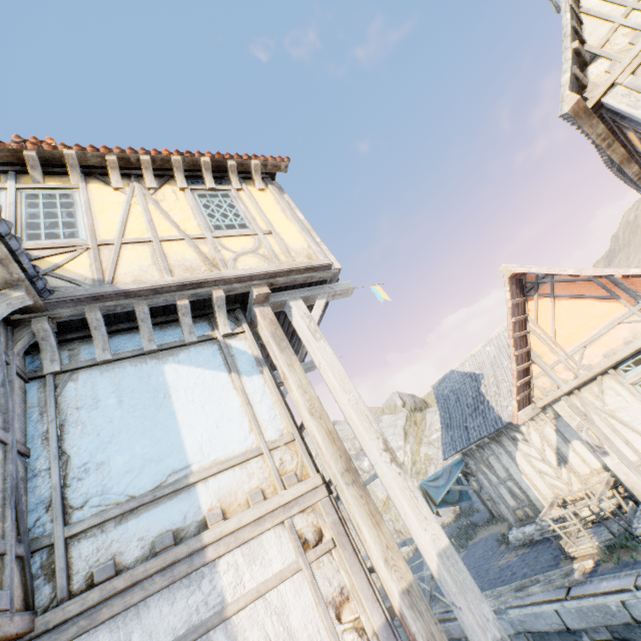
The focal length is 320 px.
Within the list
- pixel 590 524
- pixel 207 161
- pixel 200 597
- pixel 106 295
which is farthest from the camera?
pixel 590 524

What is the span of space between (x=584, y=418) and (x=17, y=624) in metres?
10.3

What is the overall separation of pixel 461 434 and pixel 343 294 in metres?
10.0

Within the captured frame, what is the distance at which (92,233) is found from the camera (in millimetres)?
4539

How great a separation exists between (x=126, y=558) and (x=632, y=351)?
9554mm

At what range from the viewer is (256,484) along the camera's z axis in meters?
3.61

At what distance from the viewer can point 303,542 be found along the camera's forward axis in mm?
3377

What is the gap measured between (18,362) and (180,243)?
2471mm

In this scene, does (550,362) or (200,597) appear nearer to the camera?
(200,597)

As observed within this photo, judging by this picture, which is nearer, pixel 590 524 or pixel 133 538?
pixel 133 538

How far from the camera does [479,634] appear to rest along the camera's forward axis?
124 inches

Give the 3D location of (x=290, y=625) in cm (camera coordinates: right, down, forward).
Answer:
(-27, 279, 293)

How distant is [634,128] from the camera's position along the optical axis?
582 centimetres

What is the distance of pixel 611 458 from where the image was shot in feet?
24.8

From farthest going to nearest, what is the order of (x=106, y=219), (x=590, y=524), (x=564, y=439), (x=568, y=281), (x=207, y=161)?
(x=564, y=439), (x=590, y=524), (x=568, y=281), (x=207, y=161), (x=106, y=219)

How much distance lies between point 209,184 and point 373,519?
6.07 meters

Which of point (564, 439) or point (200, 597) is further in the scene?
point (564, 439)

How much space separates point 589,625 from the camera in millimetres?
6449

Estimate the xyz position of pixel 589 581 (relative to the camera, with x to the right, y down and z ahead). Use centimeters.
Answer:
(587, 570, 700)

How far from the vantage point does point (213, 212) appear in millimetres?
5719

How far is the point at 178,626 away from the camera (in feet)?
8.98

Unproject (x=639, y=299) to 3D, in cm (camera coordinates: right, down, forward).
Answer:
(678, -44, 681)

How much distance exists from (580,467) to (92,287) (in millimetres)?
13437
